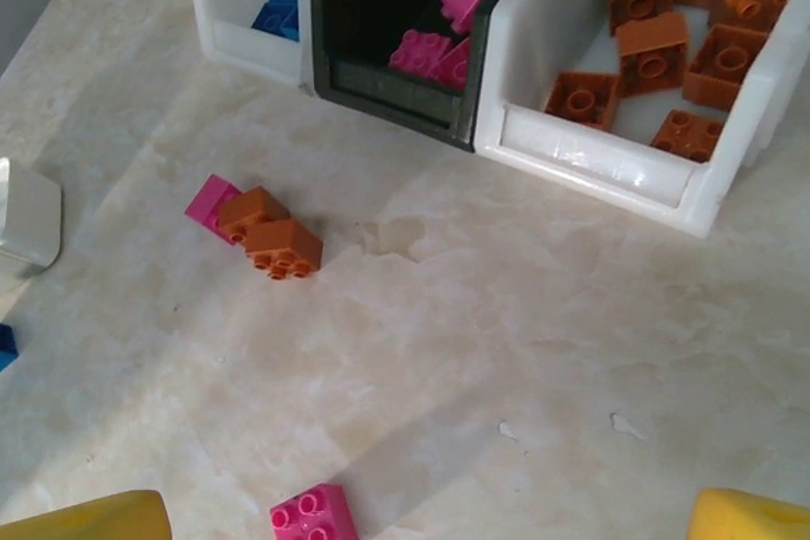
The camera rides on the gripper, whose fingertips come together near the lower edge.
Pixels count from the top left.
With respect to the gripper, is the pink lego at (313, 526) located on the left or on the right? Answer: left
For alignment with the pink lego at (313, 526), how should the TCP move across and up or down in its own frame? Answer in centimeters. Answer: left: 5.3, then down: 12.8
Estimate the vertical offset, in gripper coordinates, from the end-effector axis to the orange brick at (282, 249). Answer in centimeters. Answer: down: 2.8
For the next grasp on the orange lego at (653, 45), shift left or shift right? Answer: right
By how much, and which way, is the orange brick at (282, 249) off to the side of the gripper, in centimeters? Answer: left: 7.9
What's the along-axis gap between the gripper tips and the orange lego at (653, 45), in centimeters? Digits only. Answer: 22.1
